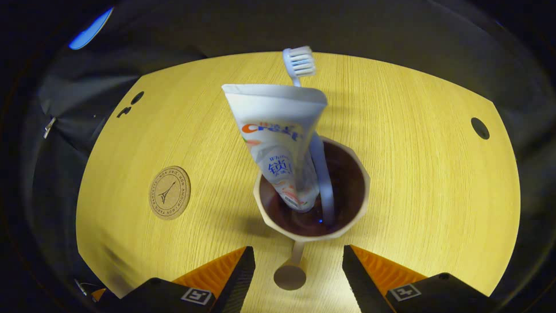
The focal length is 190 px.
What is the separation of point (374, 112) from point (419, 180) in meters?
0.129

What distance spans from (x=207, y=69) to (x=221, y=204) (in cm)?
35.3

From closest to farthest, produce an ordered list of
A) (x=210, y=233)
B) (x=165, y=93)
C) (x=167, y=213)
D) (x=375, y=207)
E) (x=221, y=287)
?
1. (x=221, y=287)
2. (x=375, y=207)
3. (x=210, y=233)
4. (x=167, y=213)
5. (x=165, y=93)

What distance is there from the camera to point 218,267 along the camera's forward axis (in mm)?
99

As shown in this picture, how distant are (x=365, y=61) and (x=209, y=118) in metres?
0.317

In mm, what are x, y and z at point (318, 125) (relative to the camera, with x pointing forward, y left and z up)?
(247, -55, 49)

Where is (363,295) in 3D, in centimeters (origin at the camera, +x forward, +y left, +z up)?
(7.0, -4.9, -9.2)

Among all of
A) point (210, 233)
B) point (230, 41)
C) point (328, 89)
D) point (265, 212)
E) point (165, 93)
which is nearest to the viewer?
point (265, 212)

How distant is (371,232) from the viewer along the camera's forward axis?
6.83 inches

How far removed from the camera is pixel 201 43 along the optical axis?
31.1cm

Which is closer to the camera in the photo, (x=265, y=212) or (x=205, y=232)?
(x=265, y=212)

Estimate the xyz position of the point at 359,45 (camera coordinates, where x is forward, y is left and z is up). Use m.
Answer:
(0.257, -0.142, 0.236)

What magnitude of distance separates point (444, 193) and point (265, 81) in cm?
35.0

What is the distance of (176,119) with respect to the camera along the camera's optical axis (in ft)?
1.019

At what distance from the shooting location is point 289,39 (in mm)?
289

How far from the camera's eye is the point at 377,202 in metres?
0.187

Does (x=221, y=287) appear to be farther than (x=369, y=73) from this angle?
No

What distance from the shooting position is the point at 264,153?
0.324 ft

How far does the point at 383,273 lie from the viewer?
77mm

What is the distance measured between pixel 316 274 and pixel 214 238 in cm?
13.5

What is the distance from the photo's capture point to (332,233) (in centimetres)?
10.2

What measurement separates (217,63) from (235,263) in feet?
1.457

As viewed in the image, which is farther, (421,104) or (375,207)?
(421,104)
